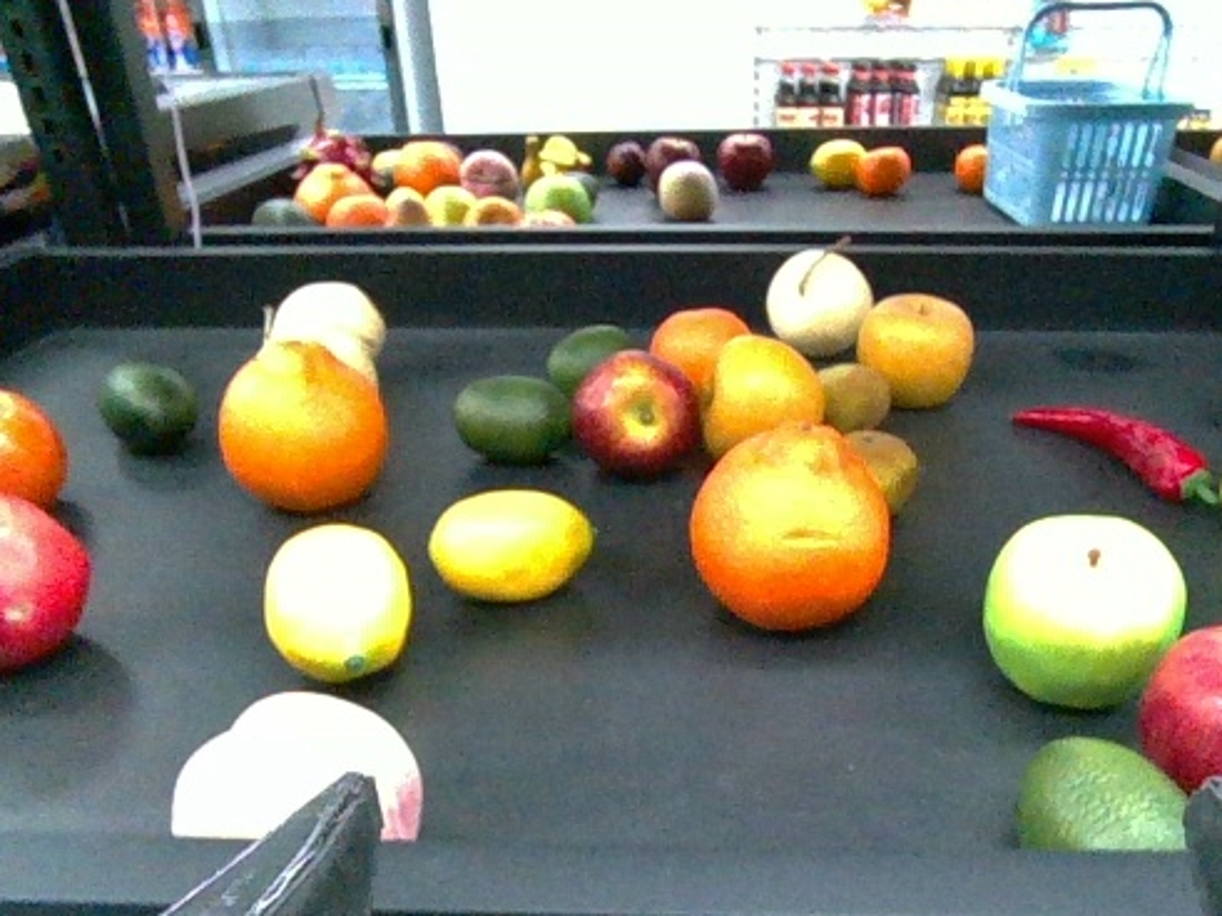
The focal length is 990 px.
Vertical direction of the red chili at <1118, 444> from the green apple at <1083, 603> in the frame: up
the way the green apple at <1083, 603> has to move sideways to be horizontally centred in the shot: left.
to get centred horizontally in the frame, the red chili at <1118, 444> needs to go left.
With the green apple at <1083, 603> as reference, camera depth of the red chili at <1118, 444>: farther.
